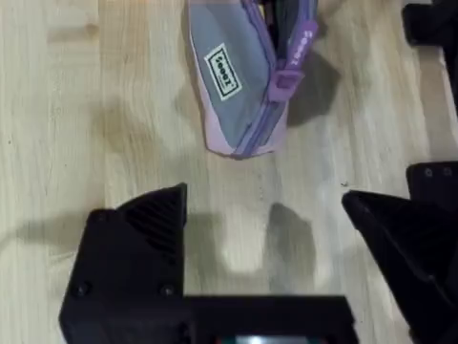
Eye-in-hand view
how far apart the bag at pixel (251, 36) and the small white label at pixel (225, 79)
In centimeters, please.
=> 3.9 centimeters
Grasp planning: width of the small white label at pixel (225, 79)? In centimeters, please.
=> 1.9 centimeters
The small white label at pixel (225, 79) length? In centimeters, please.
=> 4.1 centimeters
